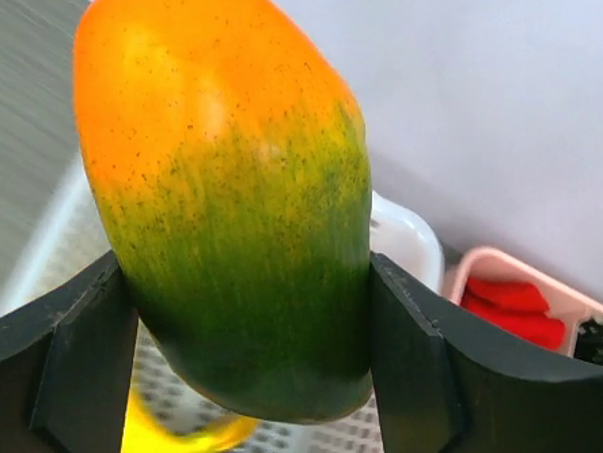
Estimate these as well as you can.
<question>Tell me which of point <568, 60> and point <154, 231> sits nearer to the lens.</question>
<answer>point <154, 231></answer>
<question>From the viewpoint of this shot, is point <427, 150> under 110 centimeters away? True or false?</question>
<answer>true</answer>
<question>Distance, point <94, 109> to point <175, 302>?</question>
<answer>4.3 centimeters</answer>
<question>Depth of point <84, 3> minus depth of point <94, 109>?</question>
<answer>38.6 centimeters</answer>
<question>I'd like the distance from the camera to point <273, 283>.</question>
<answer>11.0 centimeters</answer>
